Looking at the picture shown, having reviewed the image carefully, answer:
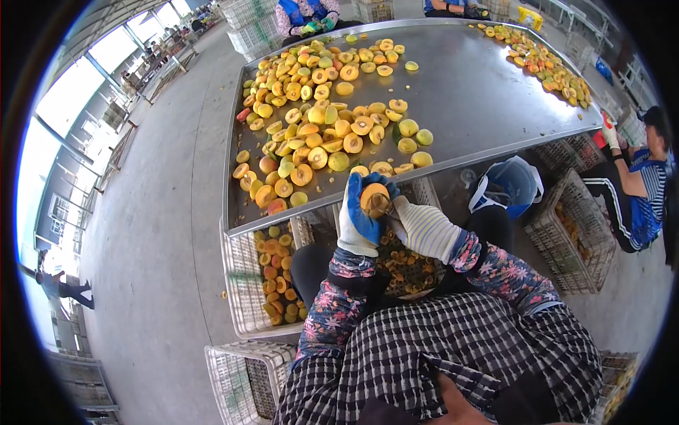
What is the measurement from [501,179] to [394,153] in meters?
0.65

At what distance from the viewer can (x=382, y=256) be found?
939mm

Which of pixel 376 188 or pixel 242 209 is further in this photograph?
pixel 242 209

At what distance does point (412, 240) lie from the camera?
1.195 ft

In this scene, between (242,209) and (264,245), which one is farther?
(264,245)

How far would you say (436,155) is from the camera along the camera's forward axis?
2.031 feet

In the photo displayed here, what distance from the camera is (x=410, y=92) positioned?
28.44 inches

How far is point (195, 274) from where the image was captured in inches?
44.90

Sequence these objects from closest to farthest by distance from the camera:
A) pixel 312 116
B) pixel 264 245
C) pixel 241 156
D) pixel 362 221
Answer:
pixel 362 221 → pixel 312 116 → pixel 241 156 → pixel 264 245

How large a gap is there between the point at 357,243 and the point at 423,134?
458 millimetres

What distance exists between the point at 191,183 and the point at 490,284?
2.02 meters

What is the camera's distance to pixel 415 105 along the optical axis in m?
0.69

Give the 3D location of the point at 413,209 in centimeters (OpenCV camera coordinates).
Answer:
(11.3, -1.3, 36.9)

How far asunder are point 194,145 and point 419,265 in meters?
2.17

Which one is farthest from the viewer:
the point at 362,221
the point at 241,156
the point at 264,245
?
the point at 264,245

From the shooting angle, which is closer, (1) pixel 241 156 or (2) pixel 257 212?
(2) pixel 257 212

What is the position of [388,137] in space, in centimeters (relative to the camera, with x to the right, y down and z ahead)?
(13.0, -26.0, 67.9)

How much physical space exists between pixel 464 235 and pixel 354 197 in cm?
20.2

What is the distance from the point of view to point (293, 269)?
0.53m

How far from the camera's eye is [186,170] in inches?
60.64

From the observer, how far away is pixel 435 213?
1.209ft

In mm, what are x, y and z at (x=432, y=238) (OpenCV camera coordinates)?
(141, 36, 351)

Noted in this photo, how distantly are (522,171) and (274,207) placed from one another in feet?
3.22
